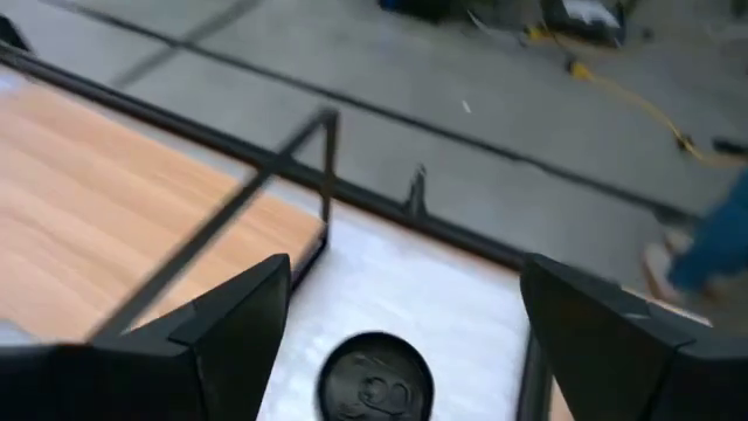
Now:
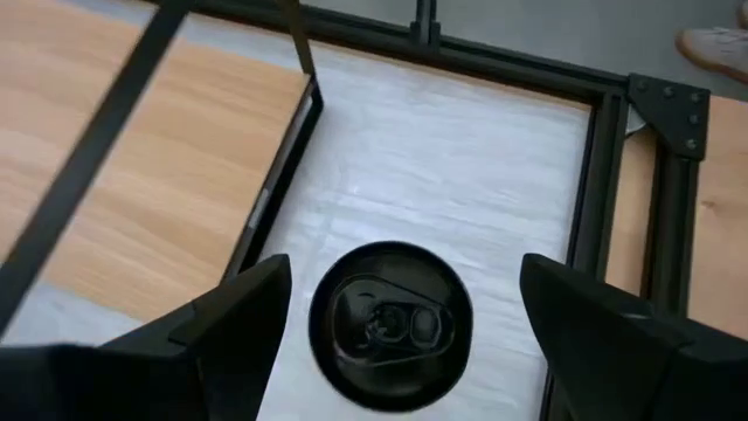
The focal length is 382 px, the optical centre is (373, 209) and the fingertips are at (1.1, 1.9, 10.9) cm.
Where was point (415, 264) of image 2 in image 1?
[395, 350]
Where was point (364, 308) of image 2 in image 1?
[355, 377]
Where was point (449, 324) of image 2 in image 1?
[417, 397]
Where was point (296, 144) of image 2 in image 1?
[300, 273]
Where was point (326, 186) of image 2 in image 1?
[317, 311]
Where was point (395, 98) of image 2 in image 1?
[385, 251]
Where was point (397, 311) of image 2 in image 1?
[379, 384]
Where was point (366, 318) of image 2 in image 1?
[356, 385]
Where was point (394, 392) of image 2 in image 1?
out of view
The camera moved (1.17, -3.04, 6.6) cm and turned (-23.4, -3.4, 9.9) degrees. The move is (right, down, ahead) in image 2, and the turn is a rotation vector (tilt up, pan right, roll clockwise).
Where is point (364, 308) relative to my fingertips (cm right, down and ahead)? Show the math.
Same point in image 1: (355, 377)
Lens distortion: small
With the camera's turn undone = (355, 377) rotated by (23.4, 3.4, -9.9) degrees = (392, 211)
Shift in y = 211 - 308 = -97 px
Pixels from centre = 211 - 209 = 2 px
Depth = (focal length · move down - pixels from centre · move ahead) / shift = (382 · (-3.04) - 2 · 6.6) / (-97) = (-1161.28 - 13.2) / (-97) = -1174.48 / (-97) = 12.1 cm
Right of the camera = (x - centre x) · depth / focal length = (364 - 373) · 12.1 / 382 = -0.3 cm
Down from the camera = (y - centre y) · depth / focal length = (308 - 209) · 12.1 / 382 = 3.1 cm
From the fingertips = (right, down, depth) - fingertips = (-0.3, 3.1, 12.1) - (1.1, 1.9, 10.9) = (-1.4, 1.2, 1.2) cm
Between the fingers? maybe
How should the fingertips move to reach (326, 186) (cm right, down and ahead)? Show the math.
Same point in image 1: (317, 311)
Lens distortion: small
With the camera's turn undone = (317, 311) rotated by (23.4, 3.4, -9.9) degrees = (346, 159)
Shift in y = 159 - 186 = -27 px
Pixels from centre = 159 - 209 = -50 px
Depth = (focal length · move down - pixels from centre · move ahead) / shift = (382 · (-3.04) - (-50) · 6.6) / (-27) = (-1161.28 - (-330)) / (-27) = -831.28 / (-27) = 30.8 cm
Right of the camera = (x - centre x) · depth / focal length = (326 - 373) · 30.8 / 382 = -3.8 cm
Down from the camera = (y - centre y) · depth / focal length = (186 - 209) · 30.8 / 382 = -1.9 cm
From the fingertips = (right, down, depth) - fingertips = (-3.8, -1.9, 30.8) - (1.1, 1.9, 10.9) = (-4.9, -3.8, 19.9) cm
Between the fingers? no
